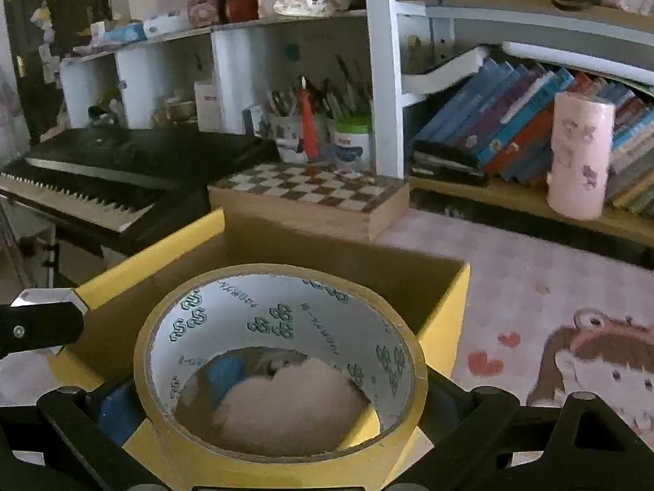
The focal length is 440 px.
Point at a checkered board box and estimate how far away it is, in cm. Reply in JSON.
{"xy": [304, 197], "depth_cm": 61.5}
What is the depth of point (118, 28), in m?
1.070
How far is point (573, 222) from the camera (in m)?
0.512
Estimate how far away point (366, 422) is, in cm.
18.5
